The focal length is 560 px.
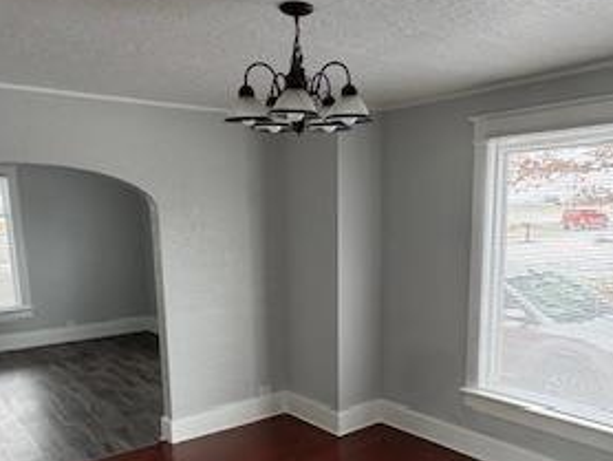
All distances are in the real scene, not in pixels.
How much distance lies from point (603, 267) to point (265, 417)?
2768 mm

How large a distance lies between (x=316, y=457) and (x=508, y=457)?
1.26m

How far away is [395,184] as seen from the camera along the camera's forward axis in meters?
4.07

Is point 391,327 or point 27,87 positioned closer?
point 27,87

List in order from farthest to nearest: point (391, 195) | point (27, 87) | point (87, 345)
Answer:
point (87, 345)
point (391, 195)
point (27, 87)

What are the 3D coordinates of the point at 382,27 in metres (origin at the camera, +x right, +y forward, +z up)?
(0.32, 2.40, 0.78)

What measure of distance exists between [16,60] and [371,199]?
228 centimetres

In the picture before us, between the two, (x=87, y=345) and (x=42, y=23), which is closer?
(x=42, y=23)

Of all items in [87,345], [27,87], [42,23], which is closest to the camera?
[42,23]

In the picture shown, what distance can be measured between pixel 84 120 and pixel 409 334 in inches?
101

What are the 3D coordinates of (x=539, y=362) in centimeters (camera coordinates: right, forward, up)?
(142, 327, -82)

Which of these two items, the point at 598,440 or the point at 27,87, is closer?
the point at 598,440

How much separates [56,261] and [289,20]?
232 inches

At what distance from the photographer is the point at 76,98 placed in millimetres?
3669

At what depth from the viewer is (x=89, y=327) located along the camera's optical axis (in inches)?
292

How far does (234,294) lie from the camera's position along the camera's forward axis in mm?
4298

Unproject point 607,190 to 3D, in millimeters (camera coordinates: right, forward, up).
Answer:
(1587, 2946, 182)

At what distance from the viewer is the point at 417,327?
12.9 feet

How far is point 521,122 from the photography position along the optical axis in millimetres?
3303

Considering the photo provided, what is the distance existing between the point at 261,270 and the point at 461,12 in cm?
265

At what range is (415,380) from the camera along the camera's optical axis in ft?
13.0

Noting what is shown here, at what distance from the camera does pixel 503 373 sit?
3.46 metres

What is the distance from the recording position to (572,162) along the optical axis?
313 centimetres
